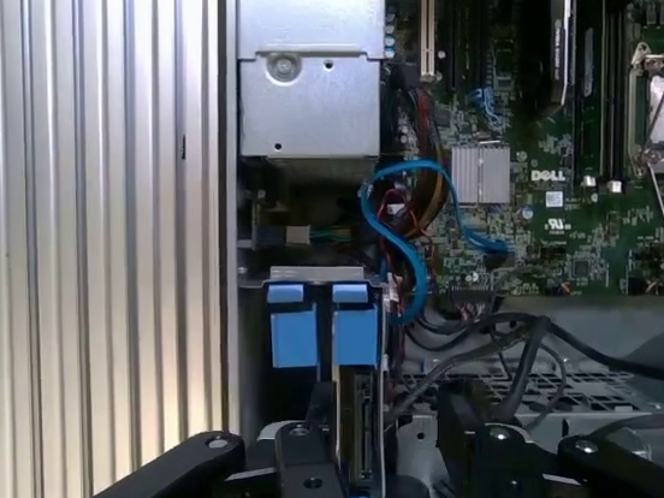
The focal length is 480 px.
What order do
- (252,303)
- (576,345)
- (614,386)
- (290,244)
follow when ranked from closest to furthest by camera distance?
(252,303), (290,244), (614,386), (576,345)

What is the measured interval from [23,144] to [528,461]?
416 mm

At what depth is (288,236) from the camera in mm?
274

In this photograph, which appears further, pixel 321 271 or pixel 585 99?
pixel 585 99

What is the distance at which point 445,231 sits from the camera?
36.0 centimetres

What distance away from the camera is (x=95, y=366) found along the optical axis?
381 mm

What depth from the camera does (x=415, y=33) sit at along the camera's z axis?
351 millimetres

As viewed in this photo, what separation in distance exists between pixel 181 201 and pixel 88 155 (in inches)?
3.15

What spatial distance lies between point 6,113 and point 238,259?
0.923 ft

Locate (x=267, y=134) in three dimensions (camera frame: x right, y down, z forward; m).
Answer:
(-0.029, -0.051, 0.215)

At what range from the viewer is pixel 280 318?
227mm

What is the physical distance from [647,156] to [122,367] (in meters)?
0.441

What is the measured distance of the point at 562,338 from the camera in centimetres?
36.8

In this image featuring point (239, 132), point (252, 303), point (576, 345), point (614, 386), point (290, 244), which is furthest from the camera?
point (576, 345)

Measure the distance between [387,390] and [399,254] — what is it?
0.094 metres

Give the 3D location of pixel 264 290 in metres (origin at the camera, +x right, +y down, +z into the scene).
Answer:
(-0.032, 0.020, 0.229)

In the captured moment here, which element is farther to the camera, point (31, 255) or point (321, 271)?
point (31, 255)

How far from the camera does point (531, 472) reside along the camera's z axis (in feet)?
0.318

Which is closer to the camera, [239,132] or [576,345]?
[239,132]

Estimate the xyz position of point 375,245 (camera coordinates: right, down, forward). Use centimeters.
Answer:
(2.9, -0.2, 31.4)

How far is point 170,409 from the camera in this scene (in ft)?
1.254

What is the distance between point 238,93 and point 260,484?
0.547 feet

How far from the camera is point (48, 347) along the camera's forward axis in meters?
0.381
